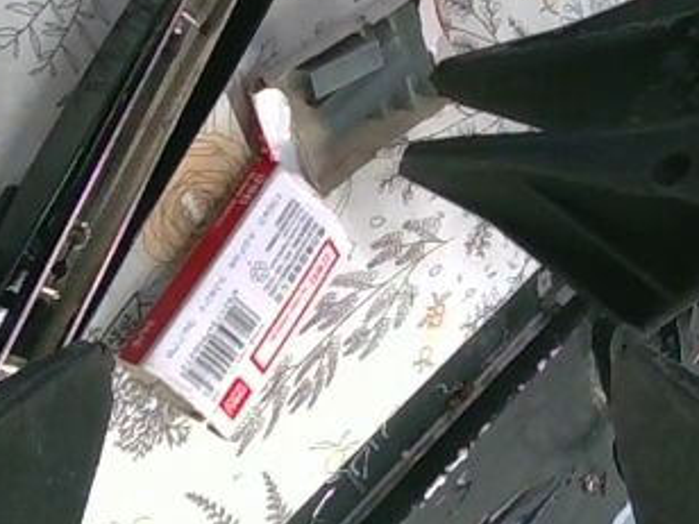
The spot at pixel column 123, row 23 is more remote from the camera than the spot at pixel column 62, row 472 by 2.9 inches.
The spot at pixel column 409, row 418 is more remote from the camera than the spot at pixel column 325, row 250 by 3.7 inches.
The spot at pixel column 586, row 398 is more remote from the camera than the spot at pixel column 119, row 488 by 6.4 inches.
